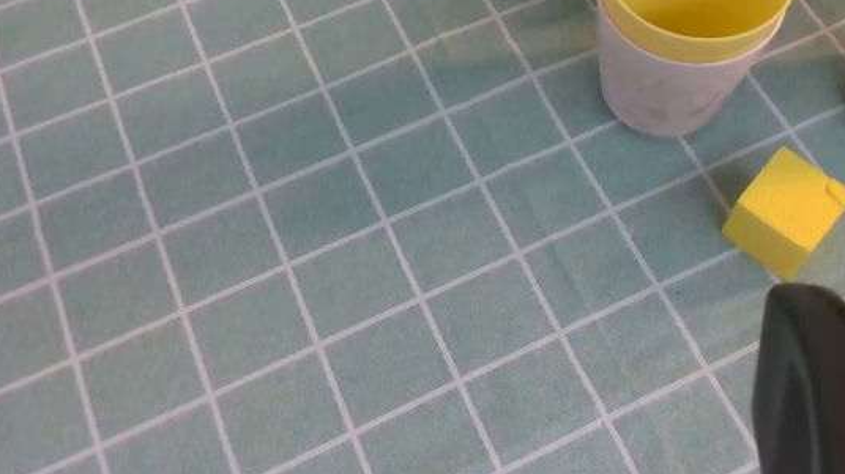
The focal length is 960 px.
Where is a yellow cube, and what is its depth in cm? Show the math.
Position in the image: (785, 211)
Edge pixels: (752, 256), (819, 168)
Span in the image = sqrt((819 - 752)^2 + (256 - 168)^2) = 111 px
Real span ≈ 4.7 cm
Depth = focal length * real span / span in the image = 960 * 4.7 / 111 = 40.6 cm
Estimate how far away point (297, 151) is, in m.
0.453
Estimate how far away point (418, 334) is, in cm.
40.9
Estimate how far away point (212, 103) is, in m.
0.468
